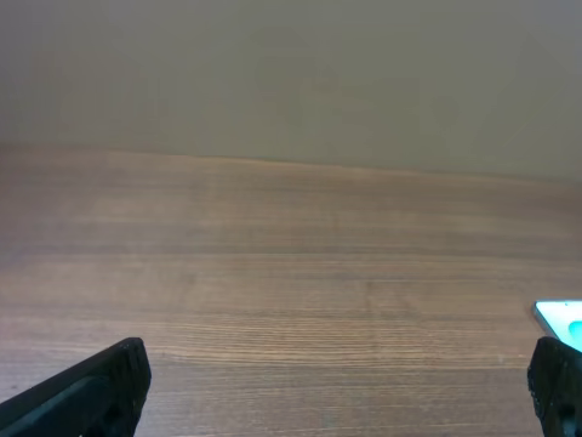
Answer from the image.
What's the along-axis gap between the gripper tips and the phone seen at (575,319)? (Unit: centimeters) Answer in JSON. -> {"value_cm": 21.3}
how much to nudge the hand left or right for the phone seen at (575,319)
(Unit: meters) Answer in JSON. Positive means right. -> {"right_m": 0.215}
